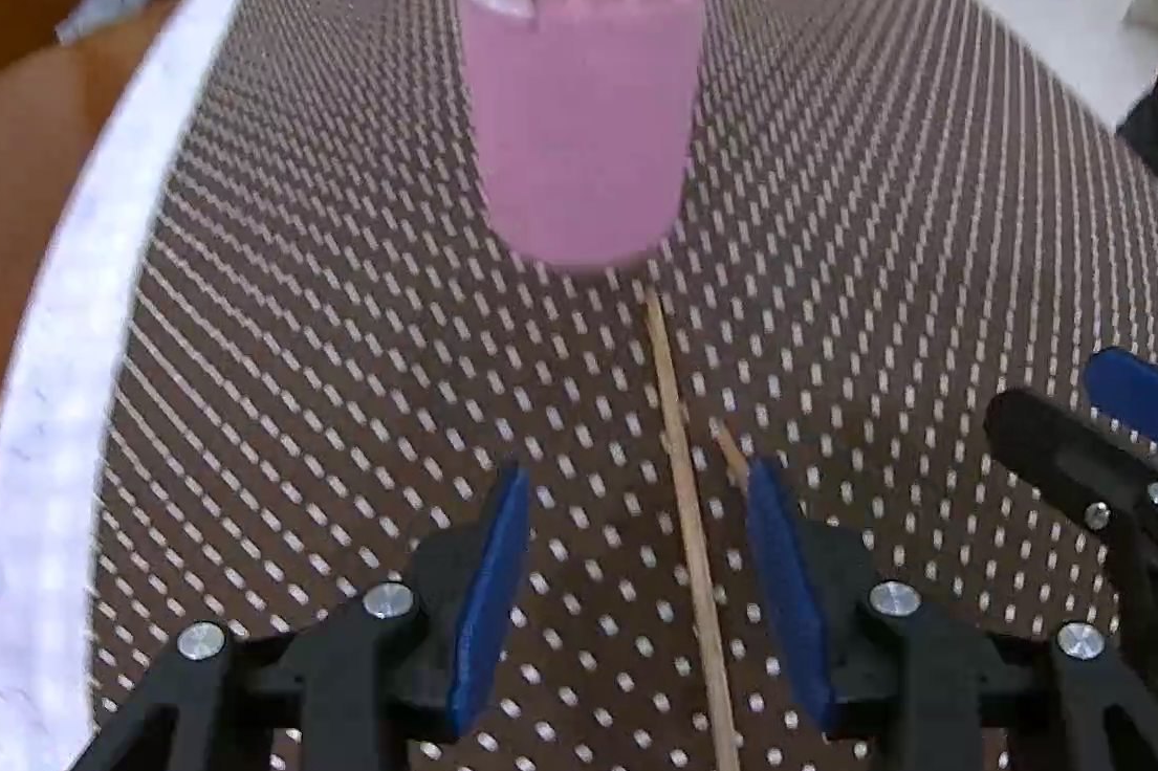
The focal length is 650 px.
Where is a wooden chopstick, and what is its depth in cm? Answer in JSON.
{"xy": [720, 707], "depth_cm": 15.2}
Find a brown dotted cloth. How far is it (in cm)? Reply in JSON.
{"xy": [912, 230], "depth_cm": 26.5}
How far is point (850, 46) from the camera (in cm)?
35.7
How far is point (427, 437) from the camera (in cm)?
19.7
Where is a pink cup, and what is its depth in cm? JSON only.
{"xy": [580, 84], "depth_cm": 17.2}
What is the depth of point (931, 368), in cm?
22.3
